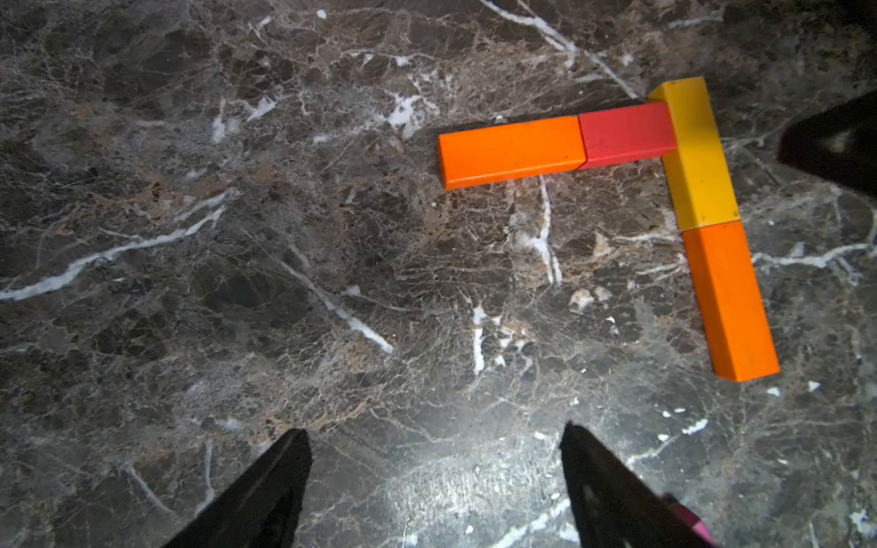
What left-right and up-down translation of the end effector aligns it with the orange block at 720,261, leaving depth alone?
Answer:
right 18.1 cm, then up 0.4 cm
What left-right and up-down translation of the end effector aligns it with the yellow bar at 695,166, leaving depth alone?
Answer:
right 16.9 cm, then up 5.3 cm
Tell me how much farther the gripper must advance to line up with the yellow bar at 695,166.
Answer:
approx. 13.8 cm
Distance the end effector must still advance to come level with the orange block at 720,261?
Answer:
approx. 11.0 cm
